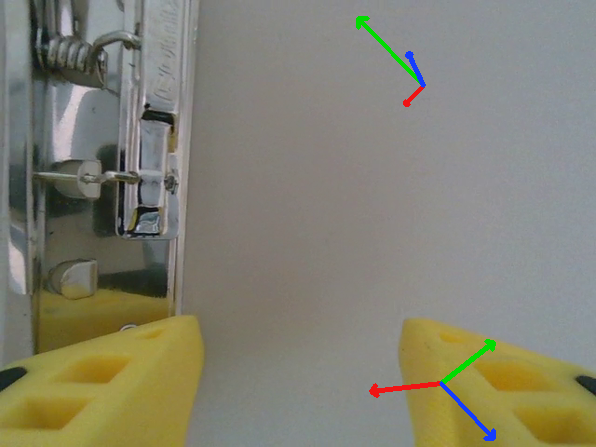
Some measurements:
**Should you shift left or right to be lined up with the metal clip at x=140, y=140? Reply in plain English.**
I'd say left.

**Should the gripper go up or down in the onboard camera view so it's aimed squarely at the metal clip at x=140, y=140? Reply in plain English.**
Move up in the image.

